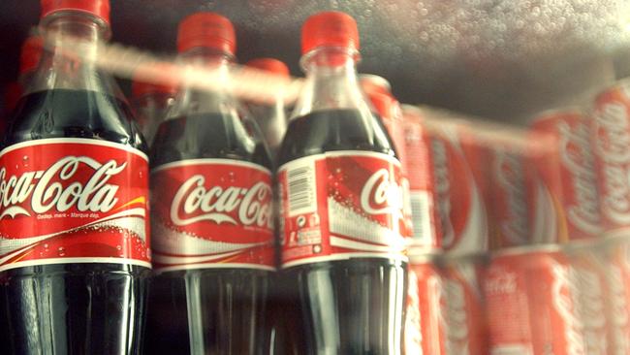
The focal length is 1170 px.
Query: How long would a straight line from the stacked can located at (419, 180) to the red bottle label located at (341, 208) be? No need to be exact.
Result: approximately 11cm
Query: what is distance of the coca-cola bottle located at (270, 109) to the camera
No need to be exact.
Result: approximately 79cm
Query: Need depth of the stacked can located at (419, 180) from the camera. No need to be exact.
Result: approximately 78cm
Query: If I'm looking through this camera, how far away is the red aluminum can located at (393, 130)? No need to be exact.
Result: approximately 77cm
Query: is the red bottle label located at (341, 208) closer than 200cm to the camera
Result: yep
Query: Estimate, in the real 3D scene, the distance from the coca-cola bottle located at (270, 109) to the red bottle cap located at (206, 33). No need to be exact.
Result: approximately 9cm
